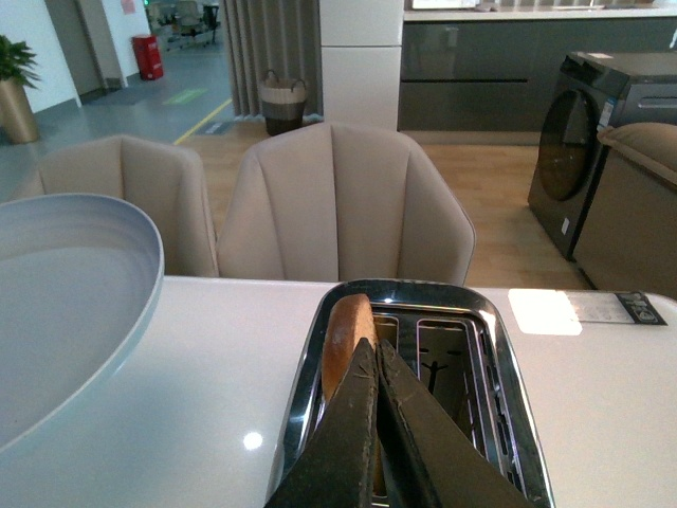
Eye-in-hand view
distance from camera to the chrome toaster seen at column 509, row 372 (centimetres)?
Maybe 29.0cm.
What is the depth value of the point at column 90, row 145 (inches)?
It's 32.9in away.
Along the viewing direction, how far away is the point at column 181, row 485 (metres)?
It's roughly 0.423m from the lens.
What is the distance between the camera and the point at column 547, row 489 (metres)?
0.222m.
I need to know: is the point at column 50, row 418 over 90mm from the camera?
yes
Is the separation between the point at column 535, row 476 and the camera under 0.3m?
yes
